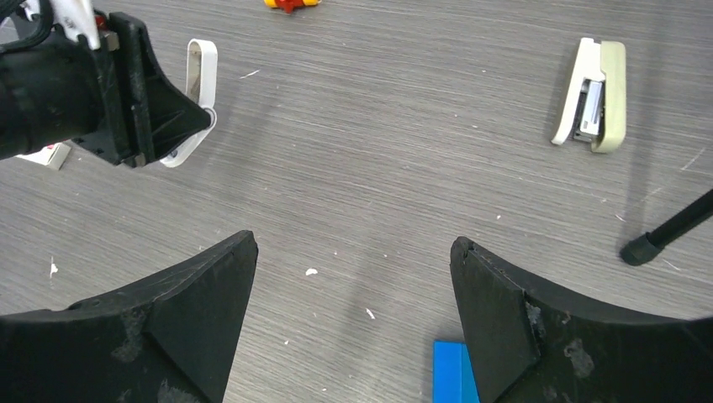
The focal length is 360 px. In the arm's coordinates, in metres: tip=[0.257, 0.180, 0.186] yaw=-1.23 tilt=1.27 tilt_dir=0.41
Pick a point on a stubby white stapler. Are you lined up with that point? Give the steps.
Stubby white stapler: pixel (593, 121)
Going straight down, the gripper lands at: (395, 297)
Error right in the picture ≈ 0.174 m
Error up in the picture ≈ 0.139 m
Picture right, in the arm's axes = (cos(yaw), sin(yaw)) = (cos(-1.23), sin(-1.23)) = (0.334, -0.942)
Picture up, in the arm's axes = (-sin(yaw), cos(yaw)) = (0.942, 0.334)
Move = error right × picture right + error up × picture up = 0.174 × (0.334, -0.942) + 0.139 × (0.942, 0.334) = (0.189, -0.117) m
Goal = tip + move = (0.257, 0.180) + (0.189, -0.117) = (0.446, 0.063) m
Length of the move = √(0.189² + (-0.117)²) = 0.222 m
Lined up (within 0.02 m)? 0.222 ≥ 0.02, so no
